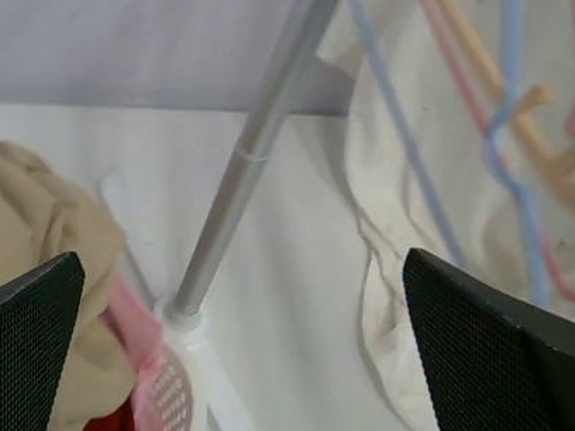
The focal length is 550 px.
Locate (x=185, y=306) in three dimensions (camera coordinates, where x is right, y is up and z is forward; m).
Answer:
(-0.091, -0.080, 0.486)

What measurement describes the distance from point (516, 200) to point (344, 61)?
0.268 metres

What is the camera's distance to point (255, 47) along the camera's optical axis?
0.696 meters

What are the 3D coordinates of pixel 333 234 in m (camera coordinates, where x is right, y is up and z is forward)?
(0.054, -0.022, 0.665)

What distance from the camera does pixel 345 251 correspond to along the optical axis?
0.655 metres

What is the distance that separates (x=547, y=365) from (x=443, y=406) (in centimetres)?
4.7

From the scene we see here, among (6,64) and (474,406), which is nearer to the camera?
(474,406)

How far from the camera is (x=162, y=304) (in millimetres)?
514

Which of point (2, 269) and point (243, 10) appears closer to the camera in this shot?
point (2, 269)

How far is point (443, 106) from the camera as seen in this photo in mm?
632

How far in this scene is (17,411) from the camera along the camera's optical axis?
0.349 feet

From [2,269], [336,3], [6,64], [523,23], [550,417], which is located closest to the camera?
[550,417]

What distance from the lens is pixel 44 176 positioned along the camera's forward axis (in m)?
0.417

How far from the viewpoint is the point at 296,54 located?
0.289 m

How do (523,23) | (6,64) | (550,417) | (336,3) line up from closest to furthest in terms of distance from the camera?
(550,417), (336,3), (523,23), (6,64)

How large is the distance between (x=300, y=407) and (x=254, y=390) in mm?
46

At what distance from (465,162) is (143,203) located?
362 millimetres

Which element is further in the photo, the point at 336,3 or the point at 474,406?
the point at 336,3

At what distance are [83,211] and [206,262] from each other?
3.99 inches

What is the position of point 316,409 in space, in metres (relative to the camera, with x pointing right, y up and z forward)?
(0.026, -0.181, 0.523)

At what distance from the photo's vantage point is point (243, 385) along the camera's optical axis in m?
0.515

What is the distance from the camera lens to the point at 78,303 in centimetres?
14.4
